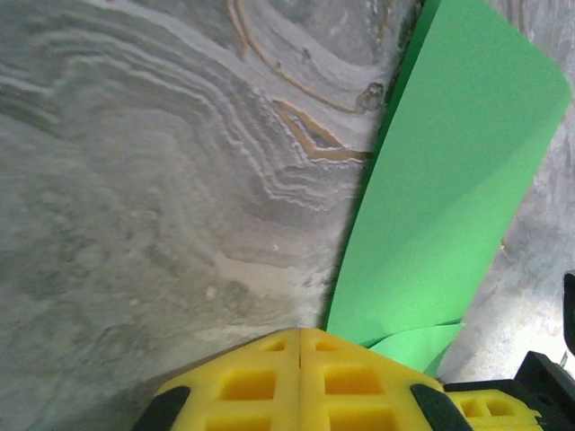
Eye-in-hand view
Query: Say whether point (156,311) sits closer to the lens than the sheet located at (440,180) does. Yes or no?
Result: Yes
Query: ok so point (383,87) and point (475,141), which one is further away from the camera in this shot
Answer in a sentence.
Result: Between point (383,87) and point (475,141), the more distant from the lens is point (475,141).
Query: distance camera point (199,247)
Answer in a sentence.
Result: From where the picture was taken, point (199,247) is about 6.6 cm away.
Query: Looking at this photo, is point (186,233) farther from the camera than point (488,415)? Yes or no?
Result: No
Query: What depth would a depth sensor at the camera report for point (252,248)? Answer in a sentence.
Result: Looking through the camera, point (252,248) is about 7.5 cm away.
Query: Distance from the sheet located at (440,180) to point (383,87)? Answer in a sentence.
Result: distance from point (383,87) to the sheet located at (440,180) is roughly 4.3 cm
